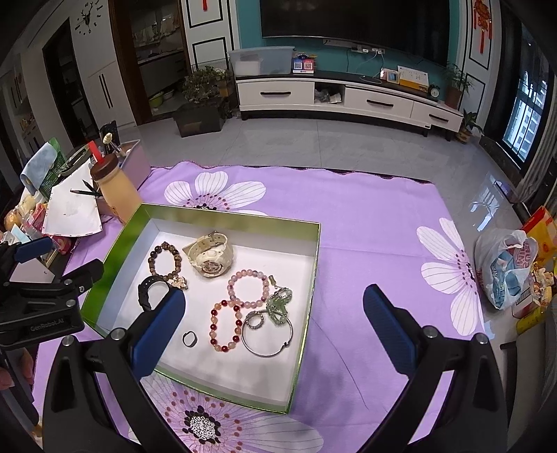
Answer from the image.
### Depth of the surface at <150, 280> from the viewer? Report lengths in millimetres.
271 mm

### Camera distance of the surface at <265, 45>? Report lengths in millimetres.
1338 mm

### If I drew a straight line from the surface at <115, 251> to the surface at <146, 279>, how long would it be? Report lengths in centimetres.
6.3 cm

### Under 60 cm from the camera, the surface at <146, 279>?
yes

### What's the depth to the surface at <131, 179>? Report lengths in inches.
16.2 in

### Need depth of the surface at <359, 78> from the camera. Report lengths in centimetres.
132.8 cm

